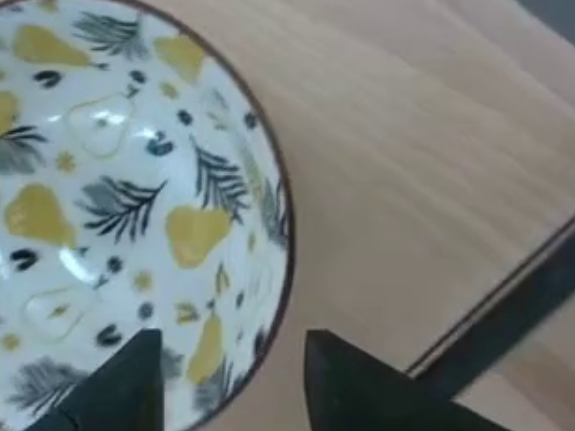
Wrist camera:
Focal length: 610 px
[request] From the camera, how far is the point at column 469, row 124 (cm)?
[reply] 19.4
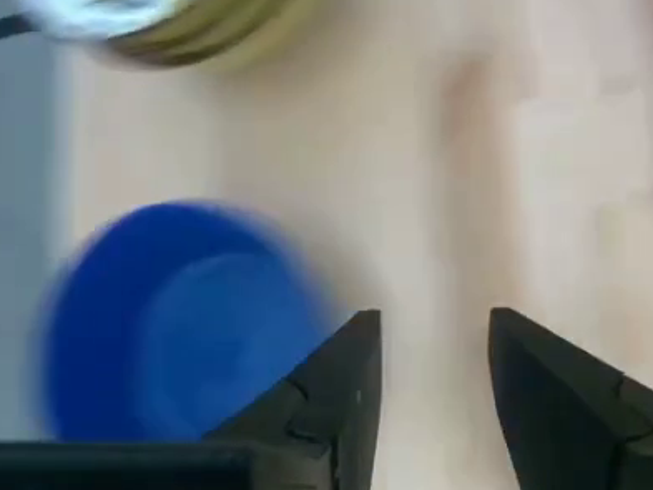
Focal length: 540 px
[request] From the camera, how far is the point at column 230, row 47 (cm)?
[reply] 20.8
